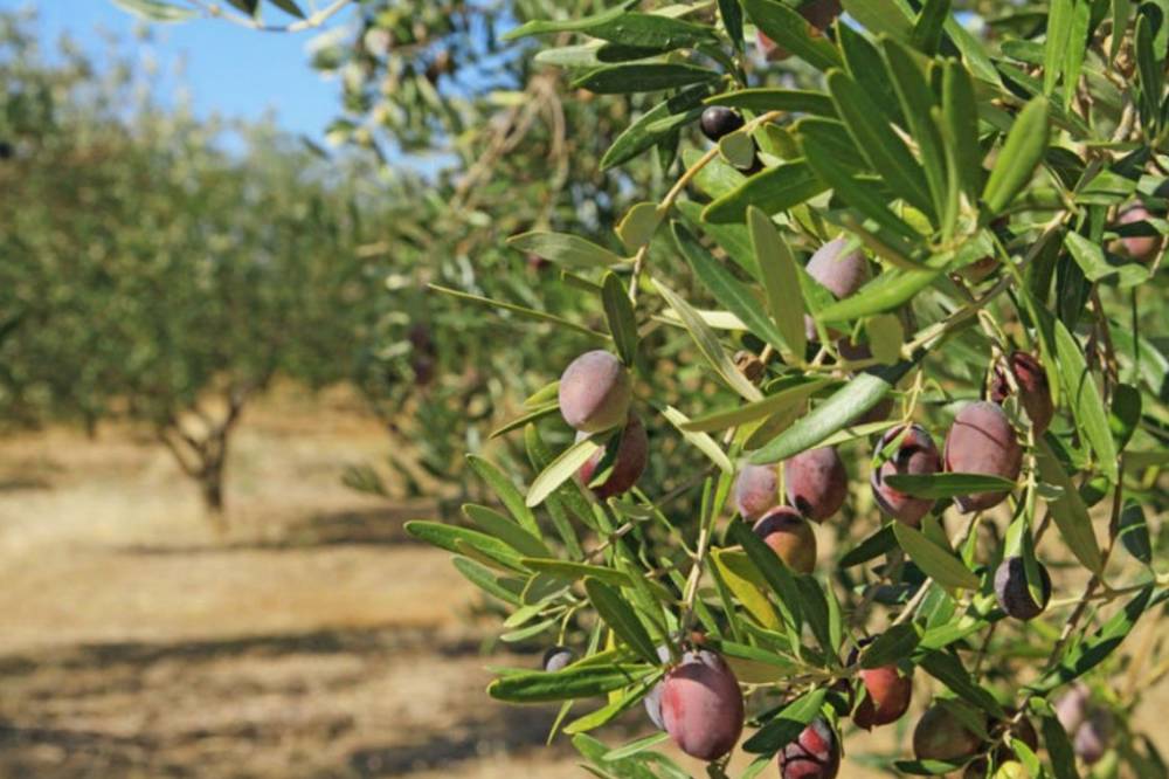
range to the narrow pointed leaf near x=832, y=413: 462 mm.
point x=946, y=170/point x=1090, y=414 closer to camera: Point x=946, y=170.
depth reading for the purple olive near x=982, y=450: 478 mm.
estimated depth of point x=782, y=523: 535 mm.
point x=693, y=239 z distance from camera: 503 mm.
